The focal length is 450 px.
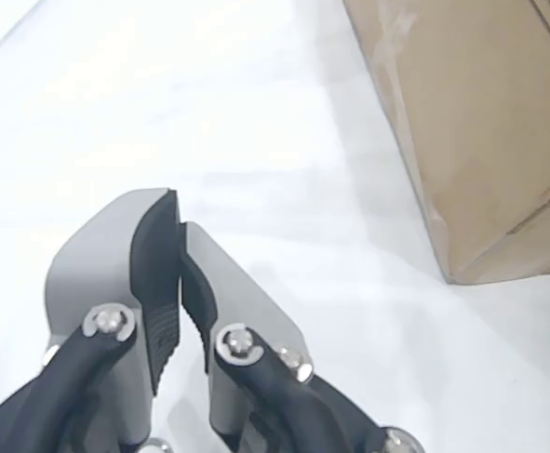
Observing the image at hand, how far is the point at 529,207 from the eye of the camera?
151mm

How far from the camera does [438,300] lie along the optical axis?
207mm

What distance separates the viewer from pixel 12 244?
0.656 feet

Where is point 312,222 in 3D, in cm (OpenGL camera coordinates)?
(1.7, 0.2, -21.8)

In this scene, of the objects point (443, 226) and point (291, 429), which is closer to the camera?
point (291, 429)

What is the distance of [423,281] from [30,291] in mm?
178

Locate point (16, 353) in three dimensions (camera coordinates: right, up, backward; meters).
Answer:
(-0.113, -0.058, -0.178)

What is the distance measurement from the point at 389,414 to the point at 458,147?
4.17 inches

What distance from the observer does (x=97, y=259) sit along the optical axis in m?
0.097

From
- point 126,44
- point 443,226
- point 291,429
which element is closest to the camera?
point 291,429

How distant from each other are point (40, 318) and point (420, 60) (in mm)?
200

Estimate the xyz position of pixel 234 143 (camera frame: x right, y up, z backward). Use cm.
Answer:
(-2.1, 4.3, -23.3)

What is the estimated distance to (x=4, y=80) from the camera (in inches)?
9.57

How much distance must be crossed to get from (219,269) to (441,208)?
0.125 meters

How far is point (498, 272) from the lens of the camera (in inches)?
7.85

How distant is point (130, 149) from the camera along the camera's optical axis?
0.746ft

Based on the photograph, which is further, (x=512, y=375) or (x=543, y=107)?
(x=512, y=375)

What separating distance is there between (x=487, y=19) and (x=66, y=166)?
0.626ft

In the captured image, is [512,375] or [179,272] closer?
[179,272]

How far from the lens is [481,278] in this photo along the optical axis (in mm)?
205

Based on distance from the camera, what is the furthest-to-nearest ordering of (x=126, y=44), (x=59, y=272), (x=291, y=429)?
(x=126, y=44), (x=59, y=272), (x=291, y=429)

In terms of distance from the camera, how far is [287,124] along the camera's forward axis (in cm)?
24.1

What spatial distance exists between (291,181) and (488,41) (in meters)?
0.100
